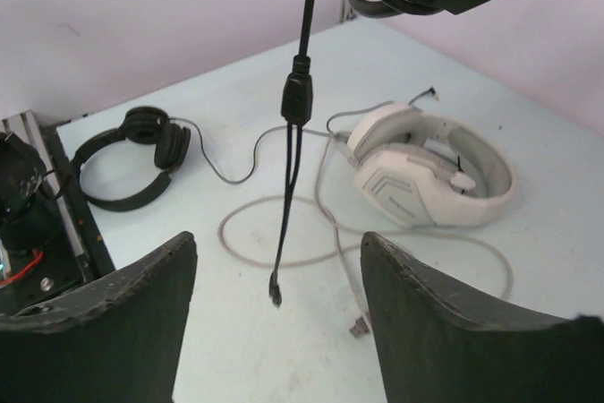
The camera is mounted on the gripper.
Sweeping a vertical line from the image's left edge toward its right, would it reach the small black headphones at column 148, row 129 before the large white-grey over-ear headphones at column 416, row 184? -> yes
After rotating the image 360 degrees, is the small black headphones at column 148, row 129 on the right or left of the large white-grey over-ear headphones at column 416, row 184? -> left
